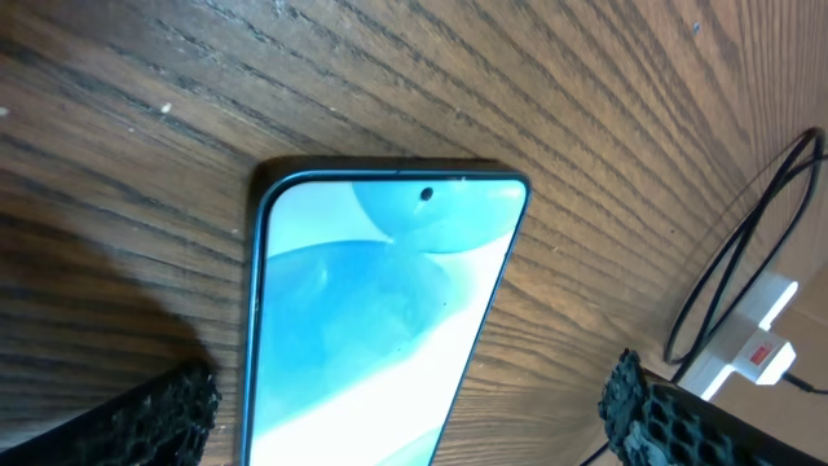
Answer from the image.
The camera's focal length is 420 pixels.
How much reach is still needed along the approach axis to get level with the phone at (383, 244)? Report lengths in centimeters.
Estimated 1.5 centimeters.
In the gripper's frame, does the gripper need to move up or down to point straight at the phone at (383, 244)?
Go up.
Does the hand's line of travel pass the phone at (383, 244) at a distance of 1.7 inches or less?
Yep.
